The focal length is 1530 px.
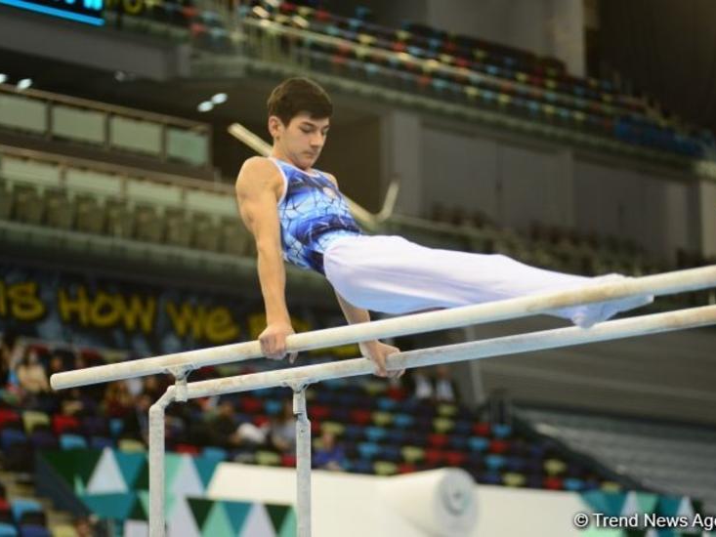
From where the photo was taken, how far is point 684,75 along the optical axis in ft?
68.9

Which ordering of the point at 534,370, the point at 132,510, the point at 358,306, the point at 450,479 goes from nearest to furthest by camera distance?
the point at 358,306, the point at 450,479, the point at 132,510, the point at 534,370

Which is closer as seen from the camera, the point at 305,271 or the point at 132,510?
the point at 132,510

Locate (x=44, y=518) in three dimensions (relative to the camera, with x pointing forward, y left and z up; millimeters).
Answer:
(10651, 2182, -1743)

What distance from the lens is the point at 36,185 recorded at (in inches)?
551

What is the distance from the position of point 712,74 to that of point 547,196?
282 centimetres

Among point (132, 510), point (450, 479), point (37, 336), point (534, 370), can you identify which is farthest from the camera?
point (534, 370)

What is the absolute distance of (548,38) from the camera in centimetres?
2293

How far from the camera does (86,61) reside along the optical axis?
1477 cm

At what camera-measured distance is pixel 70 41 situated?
14.5 meters

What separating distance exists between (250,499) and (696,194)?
50.2ft

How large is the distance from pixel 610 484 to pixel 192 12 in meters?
6.75

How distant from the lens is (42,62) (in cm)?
1493

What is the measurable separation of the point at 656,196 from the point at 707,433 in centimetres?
398

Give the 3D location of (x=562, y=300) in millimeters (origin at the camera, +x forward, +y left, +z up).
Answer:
(4318, -575, -89)

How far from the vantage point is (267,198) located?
5.17 m

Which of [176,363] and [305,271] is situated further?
[305,271]

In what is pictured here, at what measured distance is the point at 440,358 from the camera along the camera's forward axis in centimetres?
518

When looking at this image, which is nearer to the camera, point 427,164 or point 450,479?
point 450,479

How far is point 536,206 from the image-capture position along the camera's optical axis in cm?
2146

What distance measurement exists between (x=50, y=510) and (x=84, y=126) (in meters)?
4.79

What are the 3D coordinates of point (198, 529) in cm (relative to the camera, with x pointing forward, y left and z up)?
(858, 89, -146)

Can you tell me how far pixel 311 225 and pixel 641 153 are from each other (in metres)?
16.9
